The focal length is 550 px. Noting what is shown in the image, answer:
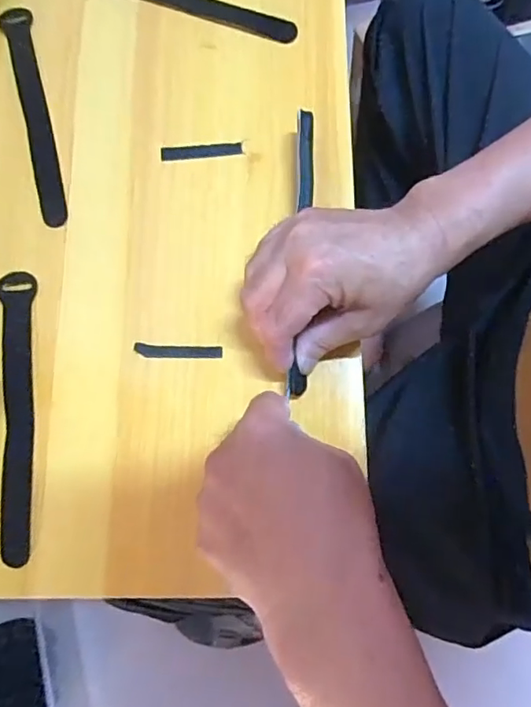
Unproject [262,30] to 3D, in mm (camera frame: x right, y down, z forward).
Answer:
(-2, -260, 430)

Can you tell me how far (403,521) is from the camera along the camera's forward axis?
0.396 metres

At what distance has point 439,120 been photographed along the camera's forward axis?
553 mm

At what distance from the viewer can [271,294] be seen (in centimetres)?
32.1

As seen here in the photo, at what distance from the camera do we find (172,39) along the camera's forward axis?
439 mm

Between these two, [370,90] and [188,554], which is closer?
[188,554]

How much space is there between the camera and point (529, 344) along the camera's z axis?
13.22 inches

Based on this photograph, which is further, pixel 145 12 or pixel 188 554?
pixel 145 12

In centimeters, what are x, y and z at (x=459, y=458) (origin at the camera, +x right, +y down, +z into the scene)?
(14.7, 7.9, 41.0)

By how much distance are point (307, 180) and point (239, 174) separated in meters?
0.057

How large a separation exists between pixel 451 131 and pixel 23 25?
40.9cm

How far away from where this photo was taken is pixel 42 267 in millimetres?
405

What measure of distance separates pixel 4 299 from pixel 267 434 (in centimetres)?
24.3

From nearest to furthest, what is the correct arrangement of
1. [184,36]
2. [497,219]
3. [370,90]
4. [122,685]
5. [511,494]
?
[497,219] → [511,494] → [184,36] → [370,90] → [122,685]

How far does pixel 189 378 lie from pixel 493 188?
22.5cm

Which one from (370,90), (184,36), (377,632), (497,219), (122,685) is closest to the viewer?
(377,632)

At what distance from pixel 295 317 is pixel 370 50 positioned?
42.2 cm

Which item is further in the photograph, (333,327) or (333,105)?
(333,105)

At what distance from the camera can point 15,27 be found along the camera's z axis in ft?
1.453

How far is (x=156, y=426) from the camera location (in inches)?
14.69

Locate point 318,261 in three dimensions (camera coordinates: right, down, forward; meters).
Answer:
(0.030, -0.051, 0.300)

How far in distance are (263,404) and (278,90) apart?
0.268 meters

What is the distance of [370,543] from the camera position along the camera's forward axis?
24.0 cm
